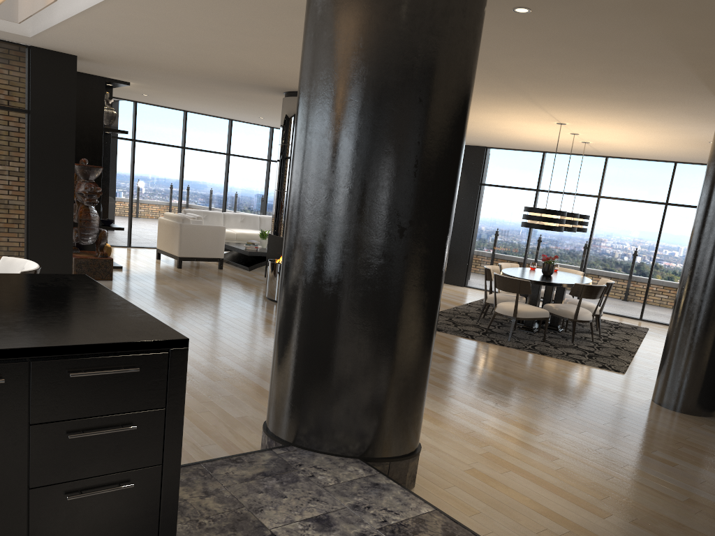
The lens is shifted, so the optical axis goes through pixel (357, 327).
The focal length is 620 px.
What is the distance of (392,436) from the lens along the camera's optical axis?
330 centimetres

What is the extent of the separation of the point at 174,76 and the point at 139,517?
7099 millimetres

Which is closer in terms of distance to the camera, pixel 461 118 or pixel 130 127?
pixel 461 118

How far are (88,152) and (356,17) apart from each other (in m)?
7.17

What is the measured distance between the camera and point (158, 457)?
2041 mm

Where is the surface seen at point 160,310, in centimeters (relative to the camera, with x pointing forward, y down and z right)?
(706, -18, -226)

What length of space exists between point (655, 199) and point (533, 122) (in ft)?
12.8

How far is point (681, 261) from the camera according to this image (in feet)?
34.4

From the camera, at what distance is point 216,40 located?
5422mm

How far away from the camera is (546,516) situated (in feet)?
11.1

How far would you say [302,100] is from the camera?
3.08 metres

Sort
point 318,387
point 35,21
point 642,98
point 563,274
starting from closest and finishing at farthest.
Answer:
point 318,387, point 642,98, point 35,21, point 563,274

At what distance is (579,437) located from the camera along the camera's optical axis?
4.66m

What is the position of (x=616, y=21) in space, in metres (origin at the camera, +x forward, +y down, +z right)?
(3.56, -1.77, 1.50)

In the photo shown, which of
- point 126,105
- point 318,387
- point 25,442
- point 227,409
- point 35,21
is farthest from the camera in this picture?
point 126,105

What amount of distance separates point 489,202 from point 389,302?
9481mm

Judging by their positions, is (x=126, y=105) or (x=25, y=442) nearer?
(x=25, y=442)

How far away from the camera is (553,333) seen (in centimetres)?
859

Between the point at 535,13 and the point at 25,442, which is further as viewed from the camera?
the point at 535,13

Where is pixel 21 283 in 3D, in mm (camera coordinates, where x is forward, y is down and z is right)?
(2513, -177, -1368)

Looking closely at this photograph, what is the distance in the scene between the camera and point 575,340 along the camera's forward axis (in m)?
8.28

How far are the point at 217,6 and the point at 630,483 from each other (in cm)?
425

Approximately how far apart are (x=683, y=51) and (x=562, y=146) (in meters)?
6.50
